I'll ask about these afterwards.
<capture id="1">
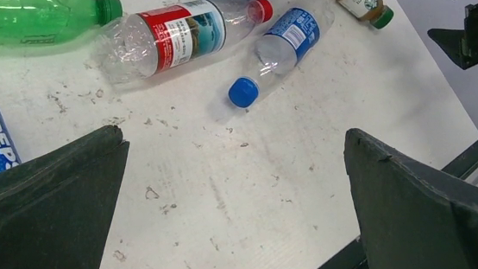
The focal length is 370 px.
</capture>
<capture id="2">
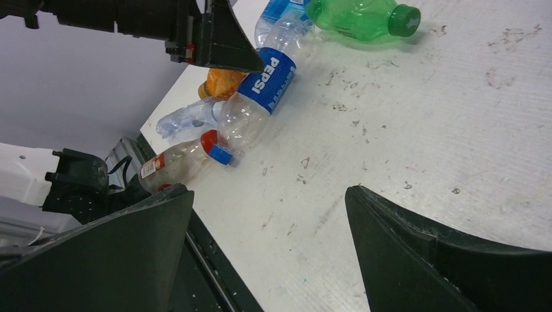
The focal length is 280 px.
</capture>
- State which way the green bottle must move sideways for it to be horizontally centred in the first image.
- Right
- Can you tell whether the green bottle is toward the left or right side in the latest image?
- Right
